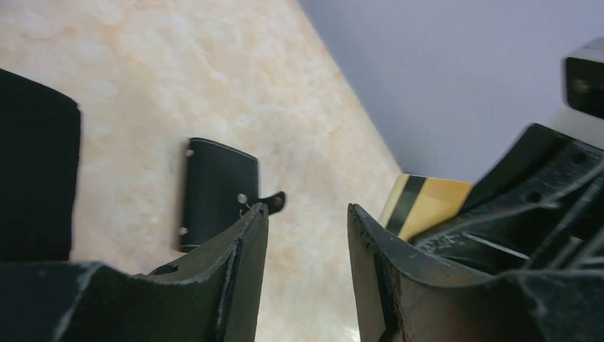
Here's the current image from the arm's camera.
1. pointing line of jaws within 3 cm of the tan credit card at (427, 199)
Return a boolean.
False
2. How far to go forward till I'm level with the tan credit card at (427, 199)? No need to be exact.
1 in.
